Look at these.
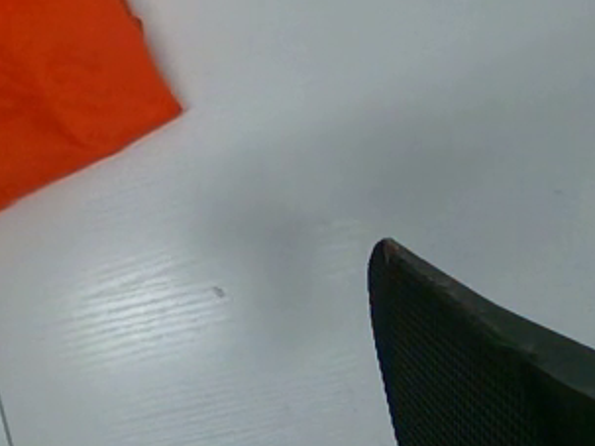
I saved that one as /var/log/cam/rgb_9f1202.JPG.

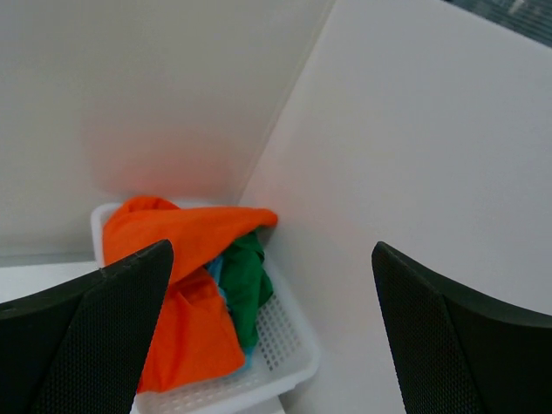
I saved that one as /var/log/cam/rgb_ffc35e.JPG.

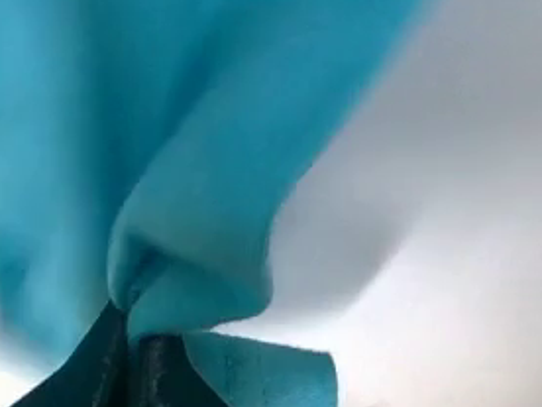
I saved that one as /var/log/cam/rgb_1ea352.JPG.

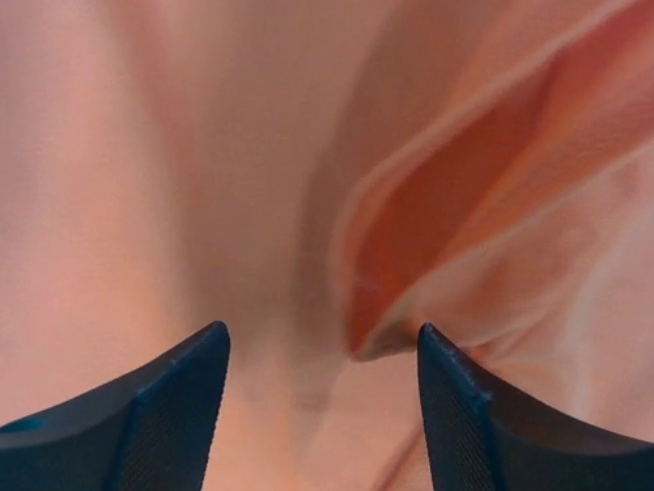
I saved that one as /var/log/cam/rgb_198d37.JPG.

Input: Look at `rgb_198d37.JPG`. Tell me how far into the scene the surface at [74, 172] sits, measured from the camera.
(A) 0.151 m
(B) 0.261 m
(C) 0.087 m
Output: A
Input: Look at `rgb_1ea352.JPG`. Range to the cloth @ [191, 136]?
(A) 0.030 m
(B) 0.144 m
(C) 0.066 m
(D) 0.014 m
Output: B
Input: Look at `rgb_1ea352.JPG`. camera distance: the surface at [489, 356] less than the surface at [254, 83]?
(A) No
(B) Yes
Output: A
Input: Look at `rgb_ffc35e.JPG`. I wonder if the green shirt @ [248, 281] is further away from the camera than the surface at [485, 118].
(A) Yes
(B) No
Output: A
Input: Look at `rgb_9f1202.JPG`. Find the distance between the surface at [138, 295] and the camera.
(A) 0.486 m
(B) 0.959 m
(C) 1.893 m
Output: A
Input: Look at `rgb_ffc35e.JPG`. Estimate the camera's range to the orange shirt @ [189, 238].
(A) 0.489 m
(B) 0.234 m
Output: A
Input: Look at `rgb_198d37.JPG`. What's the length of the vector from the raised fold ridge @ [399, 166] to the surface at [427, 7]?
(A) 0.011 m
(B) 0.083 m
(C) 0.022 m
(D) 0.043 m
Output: D
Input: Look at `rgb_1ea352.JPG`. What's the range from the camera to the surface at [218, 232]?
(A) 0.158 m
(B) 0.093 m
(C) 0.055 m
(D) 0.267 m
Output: A
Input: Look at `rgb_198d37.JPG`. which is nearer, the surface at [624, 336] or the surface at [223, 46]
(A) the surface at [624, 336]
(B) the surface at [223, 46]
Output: B
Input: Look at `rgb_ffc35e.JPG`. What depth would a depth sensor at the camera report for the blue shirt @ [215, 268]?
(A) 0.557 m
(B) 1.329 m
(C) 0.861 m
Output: A
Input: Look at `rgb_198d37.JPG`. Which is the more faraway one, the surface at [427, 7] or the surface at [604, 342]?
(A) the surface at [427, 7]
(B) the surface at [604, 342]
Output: B
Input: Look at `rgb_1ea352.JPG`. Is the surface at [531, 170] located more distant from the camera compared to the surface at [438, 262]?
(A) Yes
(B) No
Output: B
